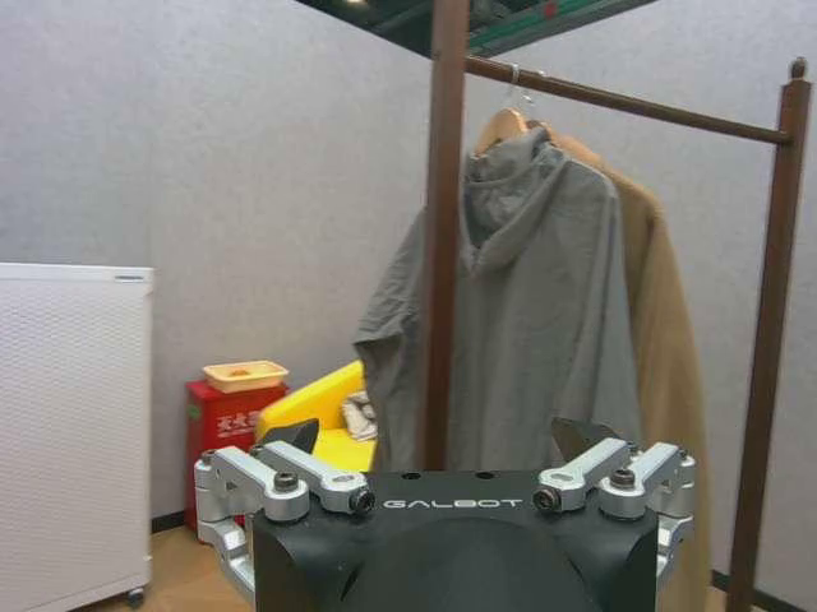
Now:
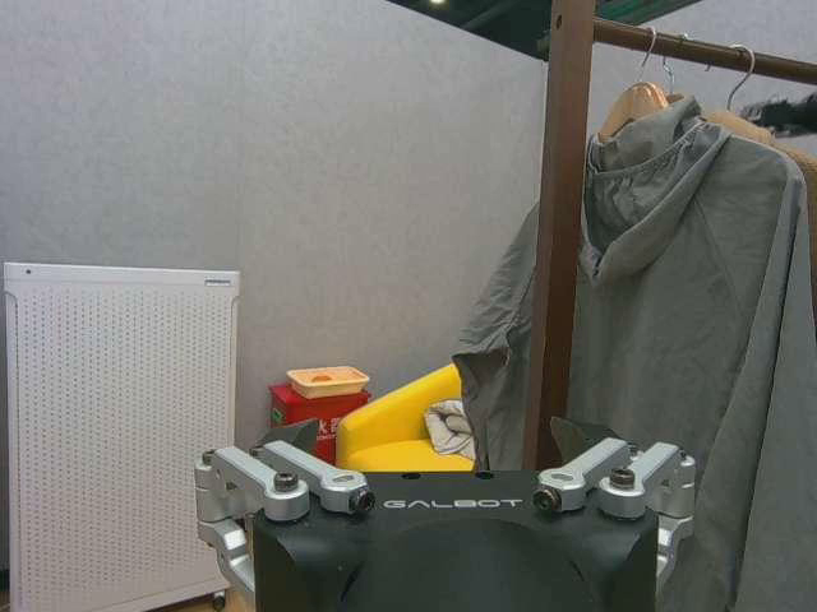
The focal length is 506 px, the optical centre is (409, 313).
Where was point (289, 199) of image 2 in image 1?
[202, 195]
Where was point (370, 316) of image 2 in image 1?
[288, 311]
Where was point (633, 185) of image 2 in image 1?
[501, 195]
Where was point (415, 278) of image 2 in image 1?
[331, 273]
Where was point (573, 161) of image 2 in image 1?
[454, 174]
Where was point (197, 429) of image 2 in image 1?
[111, 426]
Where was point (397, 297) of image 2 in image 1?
[314, 292]
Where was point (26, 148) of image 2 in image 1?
out of view
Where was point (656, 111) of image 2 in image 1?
[518, 135]
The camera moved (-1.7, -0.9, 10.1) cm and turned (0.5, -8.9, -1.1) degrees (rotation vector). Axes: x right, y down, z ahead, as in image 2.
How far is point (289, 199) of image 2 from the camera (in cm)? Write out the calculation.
Match in image 1: (202, 195)
Lens distortion: small
With the camera's turn undone = (202, 195) rotated by (-0.5, 8.9, 1.1) degrees = (291, 202)
Parallax in y = 202 - 199 = 3 px, too small to triangulate
Estimated depth ≈ 195.0 cm
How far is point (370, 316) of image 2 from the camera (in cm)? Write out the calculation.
Match in image 1: (288, 311)
Lens distortion: small
With the camera's turn undone = (288, 311) rotated by (-0.5, 8.9, 1.1) degrees = (369, 314)
Parallax in y = 314 - 316 = -2 px, too small to triangulate
Estimated depth ≈ 219.6 cm
